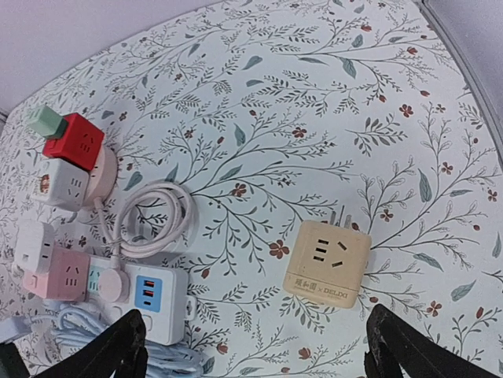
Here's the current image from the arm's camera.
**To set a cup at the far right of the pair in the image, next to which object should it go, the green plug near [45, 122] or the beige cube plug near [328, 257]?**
the beige cube plug

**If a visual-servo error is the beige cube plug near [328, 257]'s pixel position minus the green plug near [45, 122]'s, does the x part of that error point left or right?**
right

